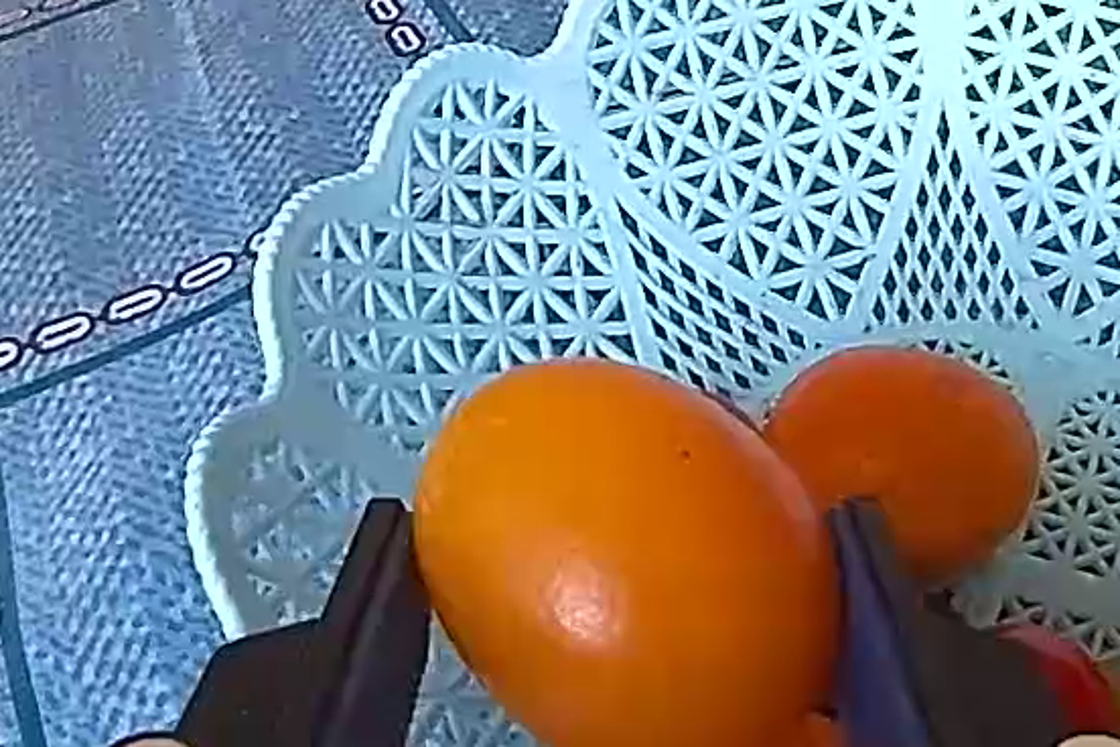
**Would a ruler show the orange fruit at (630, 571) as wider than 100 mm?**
no

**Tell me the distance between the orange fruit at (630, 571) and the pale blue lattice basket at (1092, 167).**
160 mm

